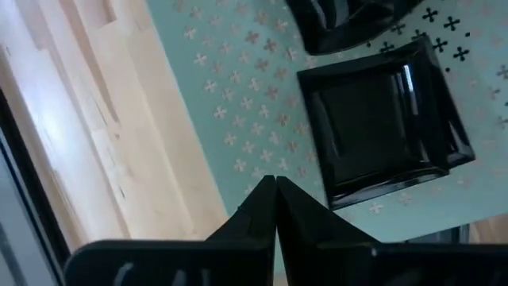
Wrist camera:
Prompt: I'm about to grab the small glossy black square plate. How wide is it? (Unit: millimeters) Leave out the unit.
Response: 72

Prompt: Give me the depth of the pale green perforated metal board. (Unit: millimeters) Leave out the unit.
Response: 146

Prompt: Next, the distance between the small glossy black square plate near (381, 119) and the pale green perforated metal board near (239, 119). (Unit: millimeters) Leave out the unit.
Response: 77

